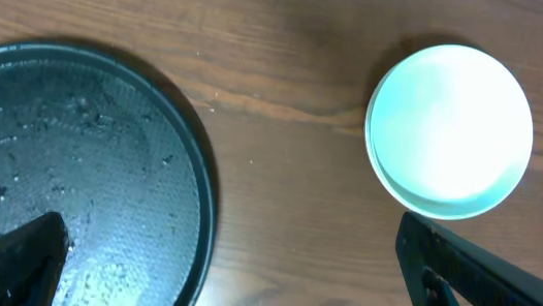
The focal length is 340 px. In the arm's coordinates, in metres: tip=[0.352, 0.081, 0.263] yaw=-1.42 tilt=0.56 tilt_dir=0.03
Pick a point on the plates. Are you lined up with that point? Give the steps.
Plates: pixel (449, 130)
Where the gripper would land: (208, 182)
Error right in the picture ≈ 0.276 m
Error up in the picture ≈ 0.058 m
Picture right, in the arm's axes = (cos(yaw), sin(yaw)) = (cos(-1.42), sin(-1.42)) = (0.150, -0.989)
Picture up, in the arm's axes = (-sin(yaw), cos(yaw)) = (0.989, 0.150)
Move = error right × picture right + error up × picture up = 0.276 × (0.150, -0.989) + 0.058 × (0.989, 0.150) = (0.099, -0.264) m
Target = tip + move = (0.352, 0.081) + (0.099, -0.264) = (0.451, -0.183) m
Length of the move = √(0.099² + (-0.264)²) = 0.282 m
Lined up (within 0.02 m)? 0.282 ≥ 0.02, so no
